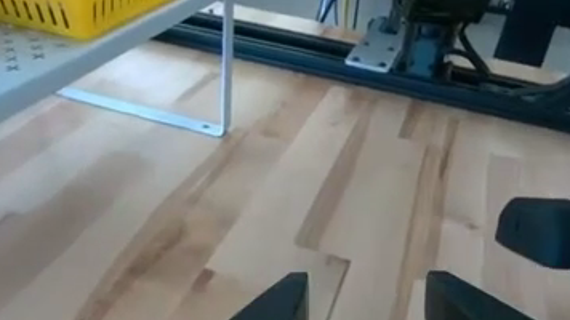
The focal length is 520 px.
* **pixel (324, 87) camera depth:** 56.7 centimeters
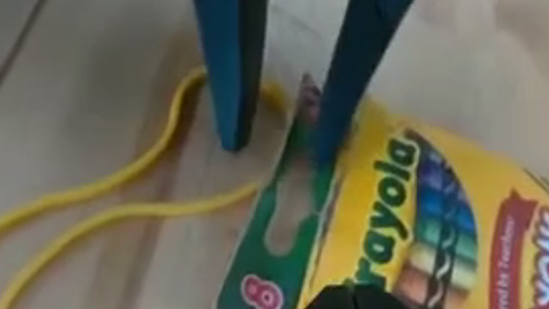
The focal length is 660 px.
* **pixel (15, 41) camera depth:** 16.0 centimeters
